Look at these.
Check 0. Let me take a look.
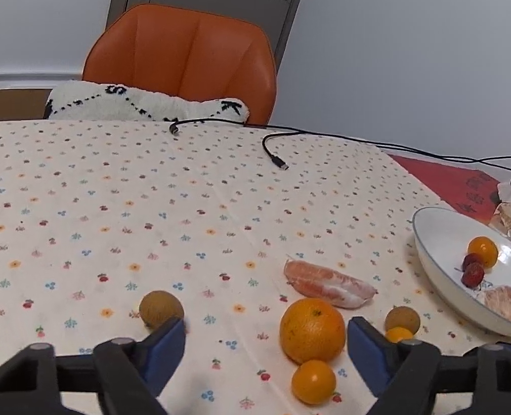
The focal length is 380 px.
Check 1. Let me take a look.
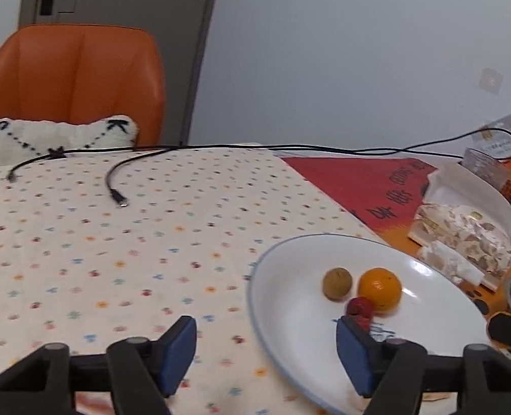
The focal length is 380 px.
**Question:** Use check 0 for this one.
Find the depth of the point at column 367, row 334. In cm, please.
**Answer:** 12.3

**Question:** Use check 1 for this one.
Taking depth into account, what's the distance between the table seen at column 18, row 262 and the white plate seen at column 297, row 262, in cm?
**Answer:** 23.9

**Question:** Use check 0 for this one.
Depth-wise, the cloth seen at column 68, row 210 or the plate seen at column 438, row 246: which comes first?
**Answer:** cloth

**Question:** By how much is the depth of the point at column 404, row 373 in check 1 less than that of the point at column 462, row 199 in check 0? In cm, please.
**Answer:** 53.9

